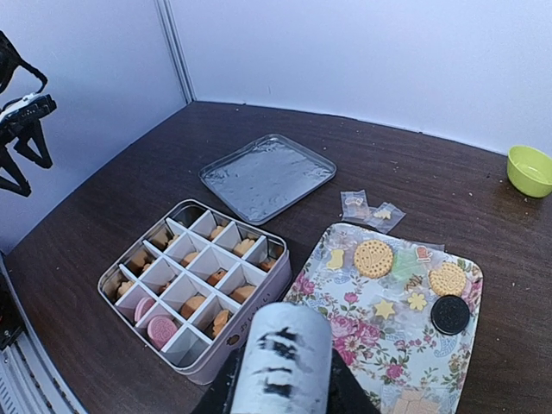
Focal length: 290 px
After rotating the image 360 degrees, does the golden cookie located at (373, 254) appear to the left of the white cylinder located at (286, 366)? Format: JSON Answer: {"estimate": "no"}
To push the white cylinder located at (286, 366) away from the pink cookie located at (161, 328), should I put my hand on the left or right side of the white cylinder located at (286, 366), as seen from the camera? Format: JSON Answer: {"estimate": "left"}
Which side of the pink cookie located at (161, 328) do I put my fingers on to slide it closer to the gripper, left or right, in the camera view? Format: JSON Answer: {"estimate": "left"}
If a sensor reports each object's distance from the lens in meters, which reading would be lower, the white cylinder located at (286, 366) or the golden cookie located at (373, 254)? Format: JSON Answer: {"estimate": "the white cylinder"}
